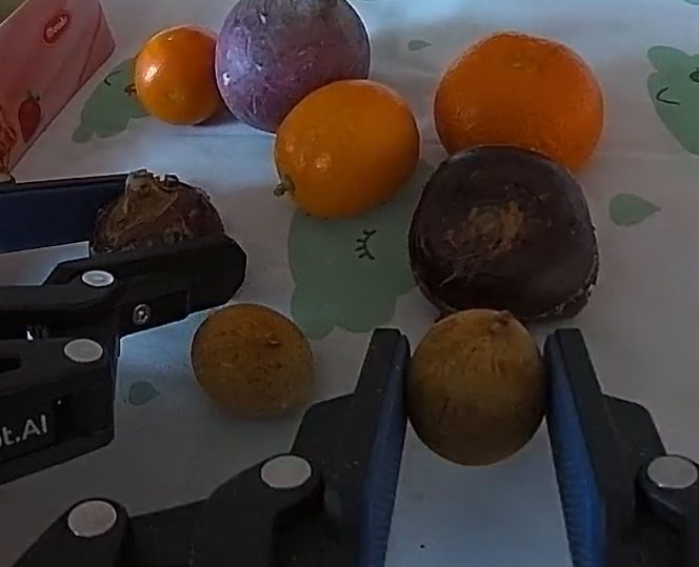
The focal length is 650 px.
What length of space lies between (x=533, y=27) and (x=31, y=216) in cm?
18.7

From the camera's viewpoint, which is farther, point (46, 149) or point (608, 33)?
point (46, 149)

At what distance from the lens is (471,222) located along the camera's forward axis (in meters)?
0.140

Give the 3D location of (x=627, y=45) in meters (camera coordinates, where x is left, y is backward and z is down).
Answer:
(-0.100, -0.206, -0.085)

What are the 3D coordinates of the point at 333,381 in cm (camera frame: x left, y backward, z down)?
(0.4, -15.3, 2.3)

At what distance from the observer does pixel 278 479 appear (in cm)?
8.0

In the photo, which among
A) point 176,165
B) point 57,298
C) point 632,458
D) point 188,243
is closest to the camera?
point 632,458

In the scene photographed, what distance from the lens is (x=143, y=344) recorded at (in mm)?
170

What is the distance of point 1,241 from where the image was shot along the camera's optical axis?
162 millimetres

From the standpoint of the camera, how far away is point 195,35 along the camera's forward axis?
20.5cm

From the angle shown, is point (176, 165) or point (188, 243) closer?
point (188, 243)

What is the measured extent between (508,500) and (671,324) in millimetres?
58

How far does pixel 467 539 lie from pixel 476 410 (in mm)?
36

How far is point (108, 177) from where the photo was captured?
18.2 cm

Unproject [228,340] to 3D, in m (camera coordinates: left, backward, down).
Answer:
(0.027, -0.141, 0.013)

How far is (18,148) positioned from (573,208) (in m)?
0.211

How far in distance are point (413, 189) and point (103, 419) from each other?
0.111 metres

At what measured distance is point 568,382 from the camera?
0.096m

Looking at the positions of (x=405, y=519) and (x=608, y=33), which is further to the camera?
(x=608, y=33)

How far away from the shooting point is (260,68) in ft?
0.588

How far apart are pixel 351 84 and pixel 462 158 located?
4.1 cm

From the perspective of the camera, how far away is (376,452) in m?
0.087

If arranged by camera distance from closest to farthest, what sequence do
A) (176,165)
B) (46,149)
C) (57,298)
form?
(57,298)
(176,165)
(46,149)
